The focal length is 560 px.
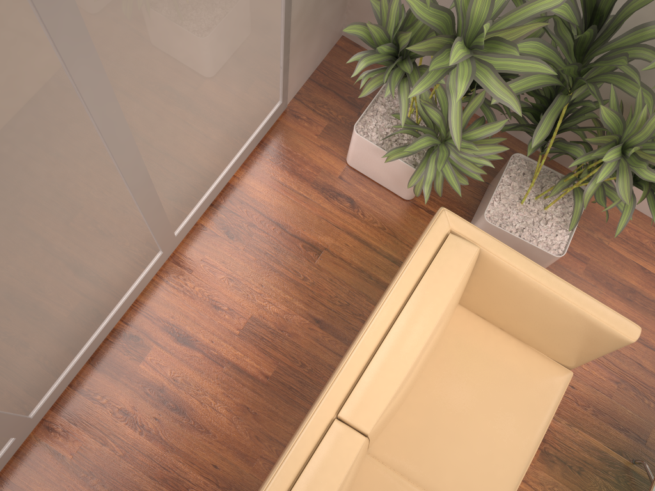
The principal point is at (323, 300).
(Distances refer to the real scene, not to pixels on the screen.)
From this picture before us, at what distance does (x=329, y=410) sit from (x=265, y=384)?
851 mm

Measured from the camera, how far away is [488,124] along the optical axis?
2.24m

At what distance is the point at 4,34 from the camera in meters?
1.21

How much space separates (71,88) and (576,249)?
2.55m

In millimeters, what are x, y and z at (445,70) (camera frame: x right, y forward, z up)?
(390, 1799, 732)

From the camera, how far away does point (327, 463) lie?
5.91 ft

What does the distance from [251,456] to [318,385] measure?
17.7 inches

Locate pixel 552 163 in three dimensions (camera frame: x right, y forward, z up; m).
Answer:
(1.28, 3.15, 0.76)

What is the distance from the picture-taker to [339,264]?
9.44 feet

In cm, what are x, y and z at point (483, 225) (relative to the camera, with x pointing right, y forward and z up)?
(77, 272, 36)

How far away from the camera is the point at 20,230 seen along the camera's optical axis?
1640mm

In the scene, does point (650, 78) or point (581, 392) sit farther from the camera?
point (581, 392)

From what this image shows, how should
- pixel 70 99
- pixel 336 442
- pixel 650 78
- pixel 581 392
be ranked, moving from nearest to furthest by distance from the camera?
1. pixel 70 99
2. pixel 336 442
3. pixel 650 78
4. pixel 581 392

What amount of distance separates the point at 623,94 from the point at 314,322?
1769 millimetres

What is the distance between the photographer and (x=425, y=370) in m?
2.35

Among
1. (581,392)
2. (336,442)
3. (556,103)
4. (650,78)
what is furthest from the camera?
(581,392)

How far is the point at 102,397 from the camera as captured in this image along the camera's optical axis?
2593mm

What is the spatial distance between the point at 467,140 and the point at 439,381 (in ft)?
3.31

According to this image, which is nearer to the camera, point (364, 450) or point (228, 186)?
point (364, 450)

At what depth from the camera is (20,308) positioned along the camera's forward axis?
1874 mm

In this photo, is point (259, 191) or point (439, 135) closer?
point (439, 135)

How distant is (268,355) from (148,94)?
1.32 m

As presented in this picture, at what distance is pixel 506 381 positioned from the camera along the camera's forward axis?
2.34 meters
